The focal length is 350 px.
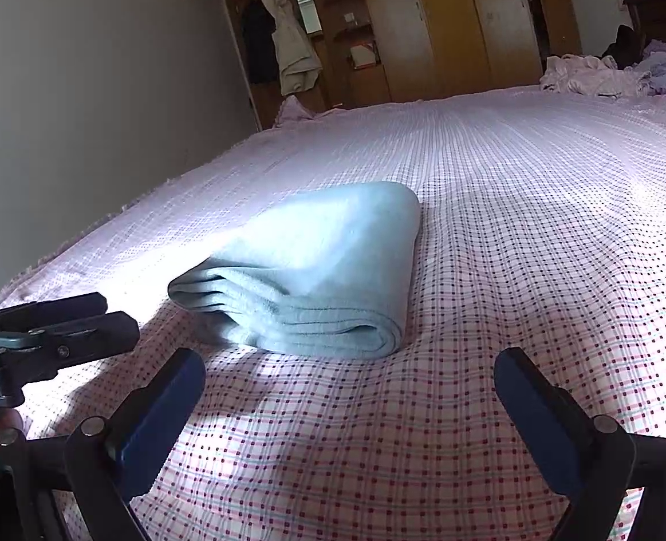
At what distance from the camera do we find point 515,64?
217.7 centimetres

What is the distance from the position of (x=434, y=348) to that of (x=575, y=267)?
12.2cm

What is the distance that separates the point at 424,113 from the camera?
0.976 meters

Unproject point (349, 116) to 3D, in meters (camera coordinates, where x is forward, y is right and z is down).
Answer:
(1.320, 0.063, -0.613)

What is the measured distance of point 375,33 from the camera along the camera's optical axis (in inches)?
95.63

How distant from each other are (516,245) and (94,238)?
0.847 m

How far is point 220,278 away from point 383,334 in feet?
0.345

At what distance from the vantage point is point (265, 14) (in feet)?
8.726

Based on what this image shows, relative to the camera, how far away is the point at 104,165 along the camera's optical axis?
1.847 meters

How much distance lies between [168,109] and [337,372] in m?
2.872

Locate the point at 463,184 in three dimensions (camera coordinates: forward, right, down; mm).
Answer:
(393, 155, -102)

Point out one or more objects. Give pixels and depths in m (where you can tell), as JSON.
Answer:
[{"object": "wooden wardrobe", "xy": [436, 8], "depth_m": 2.155}, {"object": "pants", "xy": [316, 266]}, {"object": "bedsheet", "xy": [579, 266], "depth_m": 0.205}]

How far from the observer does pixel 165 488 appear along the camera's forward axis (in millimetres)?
148

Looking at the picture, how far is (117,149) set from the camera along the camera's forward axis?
193.5 centimetres

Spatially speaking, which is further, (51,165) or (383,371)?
(51,165)

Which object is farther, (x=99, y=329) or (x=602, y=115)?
(x=602, y=115)

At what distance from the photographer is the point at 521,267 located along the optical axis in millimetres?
227

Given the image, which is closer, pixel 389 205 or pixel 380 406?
pixel 380 406
